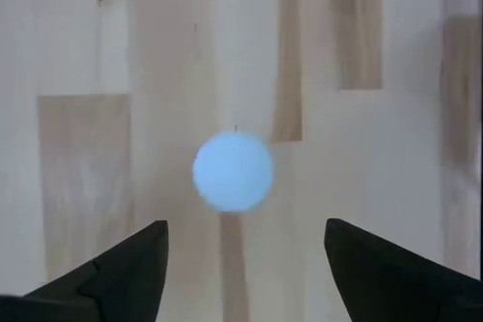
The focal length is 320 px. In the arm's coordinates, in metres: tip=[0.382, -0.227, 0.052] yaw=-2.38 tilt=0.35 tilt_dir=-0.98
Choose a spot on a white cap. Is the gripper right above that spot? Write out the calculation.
White cap: at (234, 170)
Where the gripper would land: (231, 216)
Error right in the picture: about -0.006 m
Error up in the picture: about 0.022 m
Picture right, in the arm's axes = (cos(yaw), sin(yaw)) = (cos(-2.38), sin(-2.38)) = (-0.724, -0.690)
Picture up, in the arm's axes = (-sin(yaw), cos(yaw)) = (0.690, -0.724)
Move = error right * picture right + error up * picture up = -0.006 * (-0.724, -0.690) + 0.022 * (0.690, -0.724) = (0.020, -0.012) m
Target = tip + move = (0.382, -0.227) + (0.020, -0.012) = (0.402, -0.239) m
Distance to move = sqrt(0.020^2 + (-0.012)^2) = 0.023 m
Lined up (within 0.02 m)? 0.023 >= 0.02, so no
